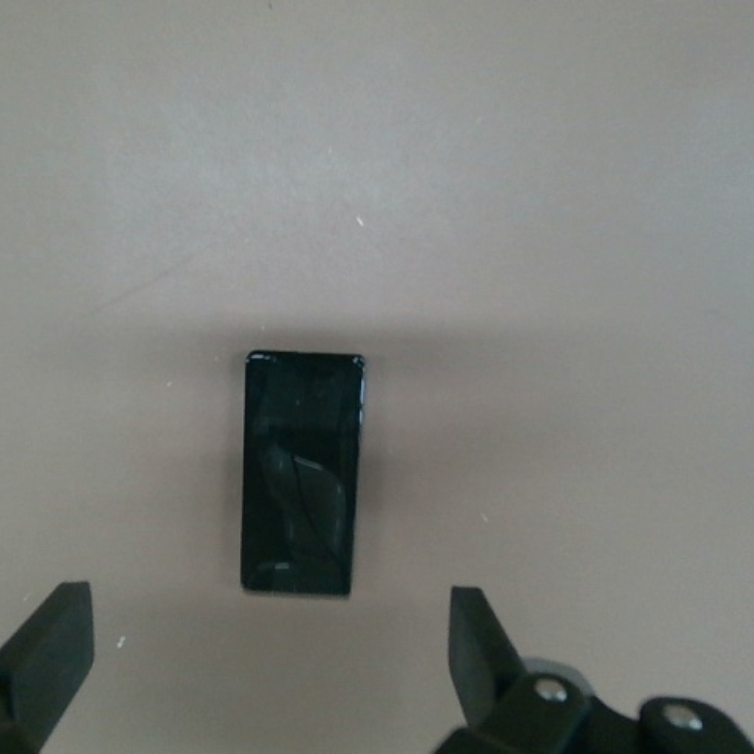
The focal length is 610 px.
How long is the phone please, in centimetres? A rough figure will do. 15 centimetres
gripper aperture needed for the phone, in centimetres? A rough figure will do. 7 centimetres
